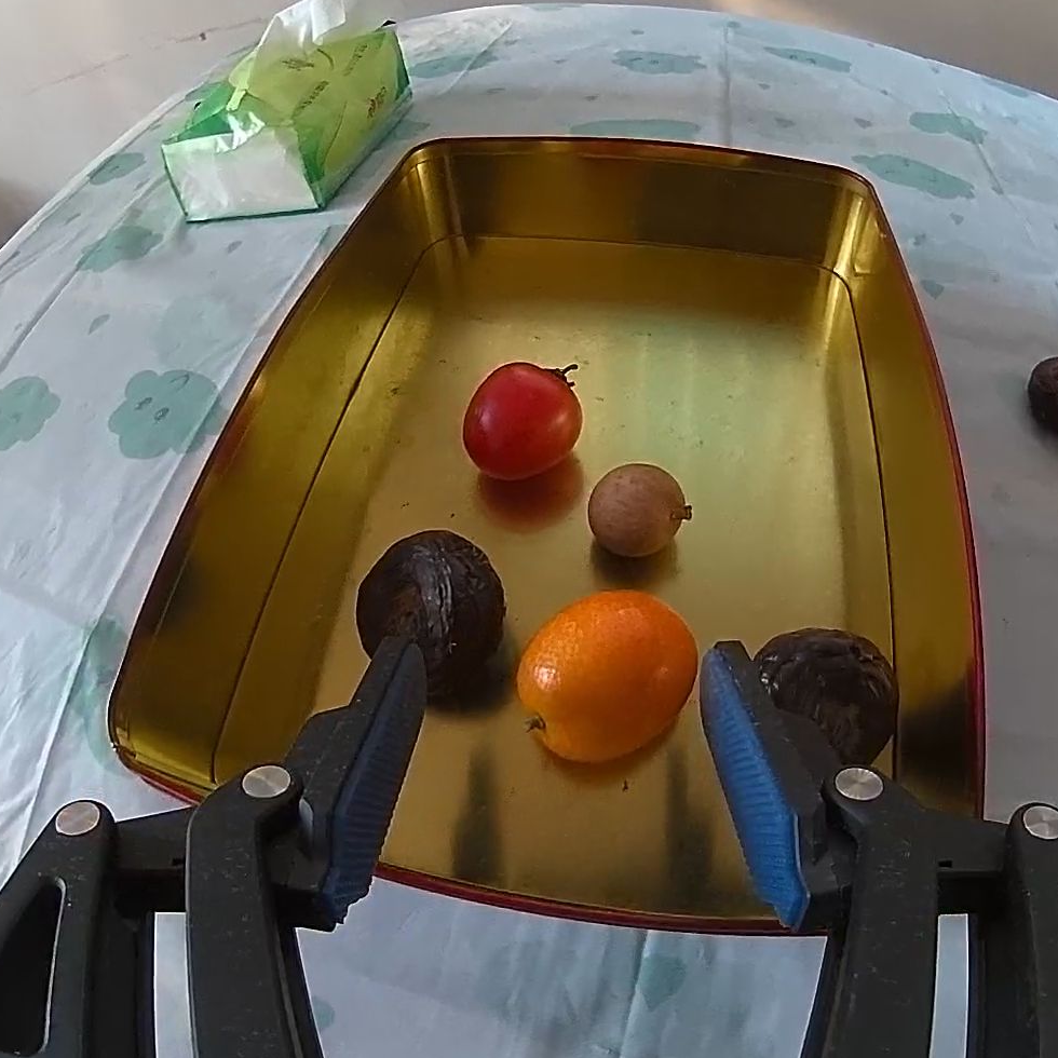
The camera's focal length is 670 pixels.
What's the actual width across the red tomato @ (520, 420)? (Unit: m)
0.033

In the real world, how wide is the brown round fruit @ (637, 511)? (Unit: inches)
1.1

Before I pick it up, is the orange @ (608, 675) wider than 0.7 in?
Yes.

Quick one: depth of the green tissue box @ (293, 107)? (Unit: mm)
270

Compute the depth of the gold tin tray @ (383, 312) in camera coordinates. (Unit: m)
0.233

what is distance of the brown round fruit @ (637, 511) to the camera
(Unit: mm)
167

